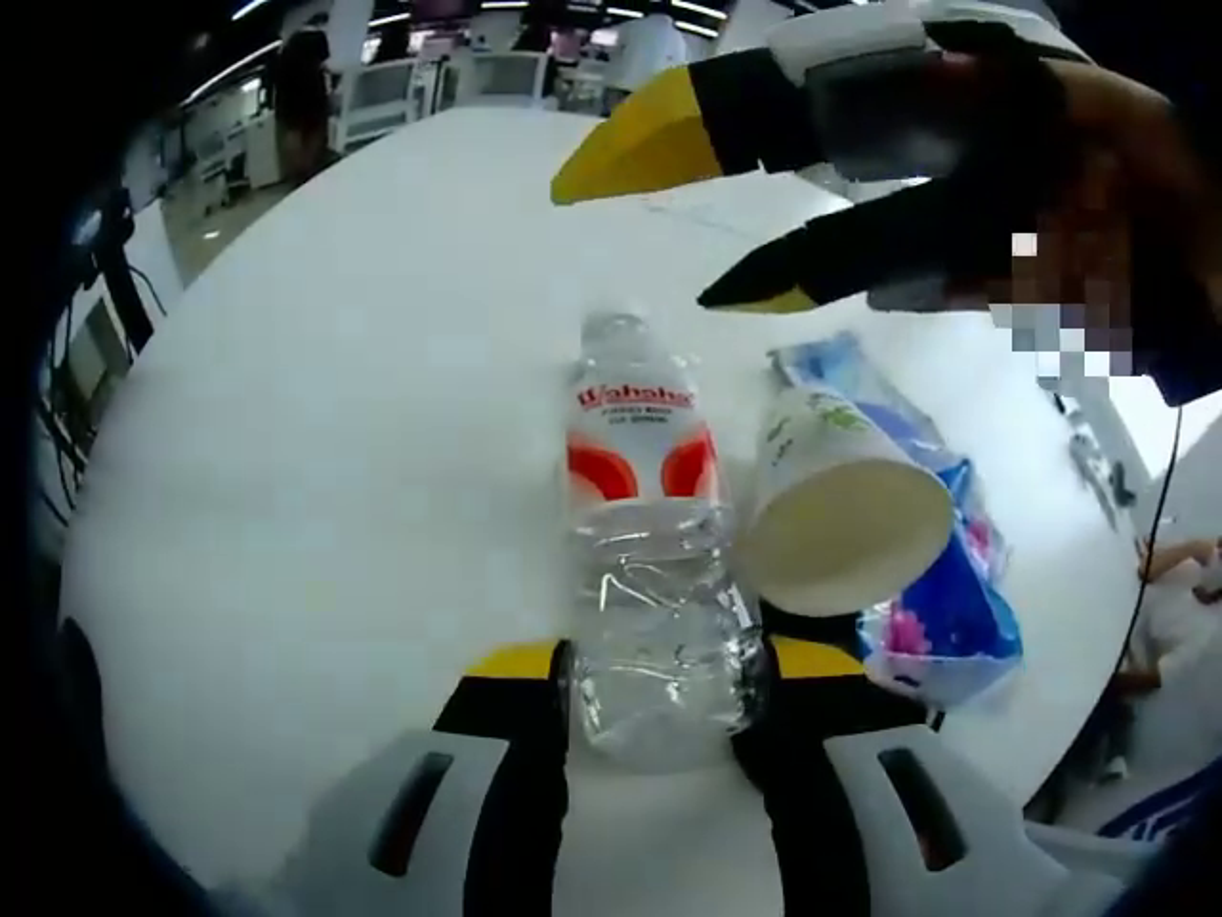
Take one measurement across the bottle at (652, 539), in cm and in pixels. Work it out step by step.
Real size: about 4.4 cm
Edges: (571, 543), (729, 537)
Apparent size = sqrt((729 - 571)^2 + (543 - 537)^2) = 158 px
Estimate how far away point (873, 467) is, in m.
0.10
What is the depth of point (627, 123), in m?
0.06
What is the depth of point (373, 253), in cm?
21.5
